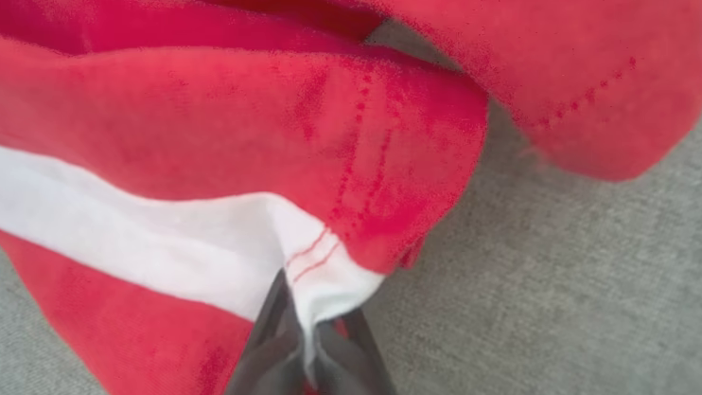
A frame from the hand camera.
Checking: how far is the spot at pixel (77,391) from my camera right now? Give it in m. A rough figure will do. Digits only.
0.11

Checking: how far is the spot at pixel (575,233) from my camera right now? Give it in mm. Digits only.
87

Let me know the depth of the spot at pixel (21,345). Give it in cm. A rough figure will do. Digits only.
12

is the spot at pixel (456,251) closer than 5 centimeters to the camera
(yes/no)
No

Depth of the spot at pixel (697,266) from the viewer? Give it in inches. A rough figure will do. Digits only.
3

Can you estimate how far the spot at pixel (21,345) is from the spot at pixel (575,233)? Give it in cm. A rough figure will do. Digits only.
14

